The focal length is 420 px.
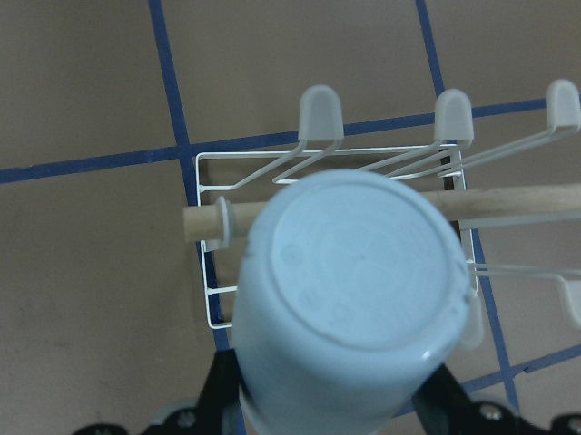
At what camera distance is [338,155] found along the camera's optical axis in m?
0.36

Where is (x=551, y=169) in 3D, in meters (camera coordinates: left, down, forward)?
(-0.253, -0.047, 0.411)

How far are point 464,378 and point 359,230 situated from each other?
314 mm

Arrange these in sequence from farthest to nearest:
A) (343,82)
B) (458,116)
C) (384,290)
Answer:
(343,82)
(458,116)
(384,290)

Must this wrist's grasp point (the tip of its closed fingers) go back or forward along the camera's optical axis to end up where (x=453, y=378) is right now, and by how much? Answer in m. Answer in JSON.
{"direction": "back", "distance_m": 0.032}

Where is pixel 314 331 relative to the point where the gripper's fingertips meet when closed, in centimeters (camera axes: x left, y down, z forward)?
(0.6, -3.0, -5.6)

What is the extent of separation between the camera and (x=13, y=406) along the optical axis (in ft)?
0.93

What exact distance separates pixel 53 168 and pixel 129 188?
54 mm

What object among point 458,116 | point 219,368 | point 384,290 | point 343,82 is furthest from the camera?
point 343,82

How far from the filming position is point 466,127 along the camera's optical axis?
19.8 cm

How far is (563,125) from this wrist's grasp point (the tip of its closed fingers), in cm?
17.3

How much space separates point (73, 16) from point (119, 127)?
92 mm

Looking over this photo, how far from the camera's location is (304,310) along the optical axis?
106 millimetres

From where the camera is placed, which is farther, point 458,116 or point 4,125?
point 4,125

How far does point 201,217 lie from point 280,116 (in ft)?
0.68

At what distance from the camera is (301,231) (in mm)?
113

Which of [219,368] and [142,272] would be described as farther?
[142,272]

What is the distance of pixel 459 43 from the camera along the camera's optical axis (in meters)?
0.40

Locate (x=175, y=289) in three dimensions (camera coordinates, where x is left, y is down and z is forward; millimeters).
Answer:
(88, 54, 318)

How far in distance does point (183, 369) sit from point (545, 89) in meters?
0.42

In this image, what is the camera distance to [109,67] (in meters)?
0.32

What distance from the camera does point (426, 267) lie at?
0.11 m

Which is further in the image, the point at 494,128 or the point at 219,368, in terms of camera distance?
the point at 494,128

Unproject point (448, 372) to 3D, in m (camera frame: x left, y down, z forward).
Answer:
(-0.049, 0.048, 0.132)

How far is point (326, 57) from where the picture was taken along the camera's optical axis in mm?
367

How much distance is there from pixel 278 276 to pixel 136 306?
236mm

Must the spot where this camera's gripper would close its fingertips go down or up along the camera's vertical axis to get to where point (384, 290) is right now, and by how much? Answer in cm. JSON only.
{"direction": "up", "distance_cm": 3.9}
